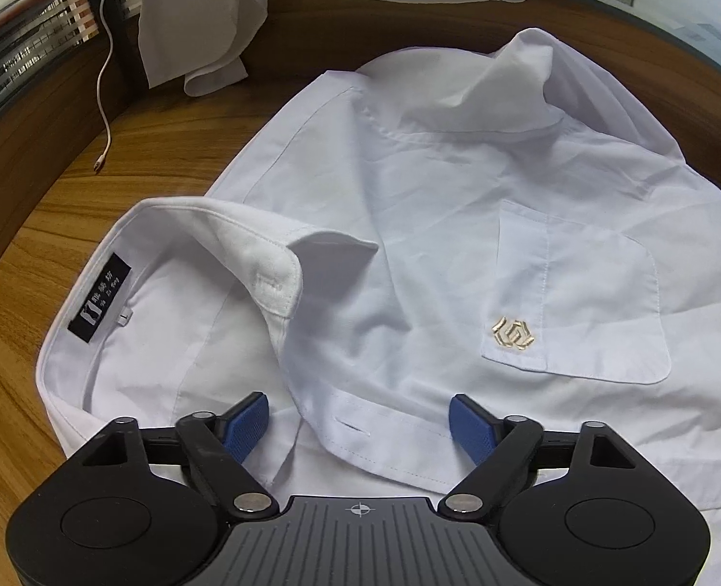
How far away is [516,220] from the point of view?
0.191 m

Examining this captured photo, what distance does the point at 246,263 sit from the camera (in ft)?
0.483

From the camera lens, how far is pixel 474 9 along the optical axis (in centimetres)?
23.3

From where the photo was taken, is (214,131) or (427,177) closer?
(427,177)

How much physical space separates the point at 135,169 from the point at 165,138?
0.047 m

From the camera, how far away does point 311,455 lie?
0.136m

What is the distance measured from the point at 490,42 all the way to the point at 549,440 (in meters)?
0.328

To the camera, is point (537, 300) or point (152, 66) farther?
point (152, 66)

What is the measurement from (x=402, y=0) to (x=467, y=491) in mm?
322

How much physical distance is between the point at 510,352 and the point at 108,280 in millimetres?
224

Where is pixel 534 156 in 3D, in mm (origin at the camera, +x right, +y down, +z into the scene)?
(113, -90, 204)

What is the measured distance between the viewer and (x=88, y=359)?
0.161m

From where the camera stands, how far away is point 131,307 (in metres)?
0.183

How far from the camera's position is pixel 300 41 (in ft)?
0.986

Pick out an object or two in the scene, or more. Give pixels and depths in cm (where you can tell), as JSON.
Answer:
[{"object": "cable", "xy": [99, 93]}, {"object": "wooden table", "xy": [23, 265]}, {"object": "button placket", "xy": [378, 430], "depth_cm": 14.1}]

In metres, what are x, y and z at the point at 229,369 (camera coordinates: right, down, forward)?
(-0.061, 0.035, 0.157)

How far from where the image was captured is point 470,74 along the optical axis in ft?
0.623

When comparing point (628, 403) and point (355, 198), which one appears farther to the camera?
point (355, 198)
